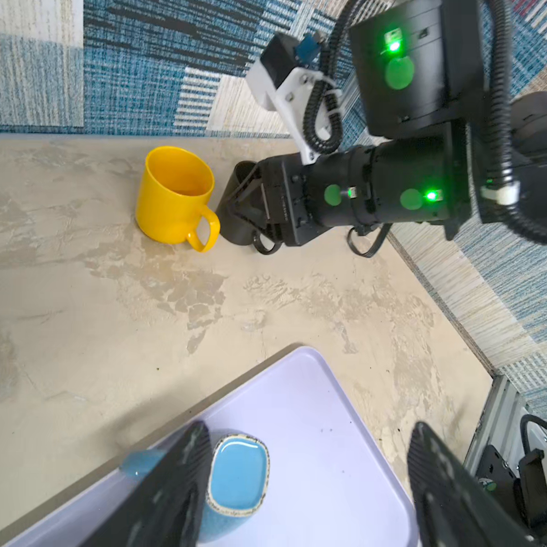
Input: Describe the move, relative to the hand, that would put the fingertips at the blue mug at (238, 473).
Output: 58 mm to the left, 146 mm down and 77 mm forward in the gripper frame.
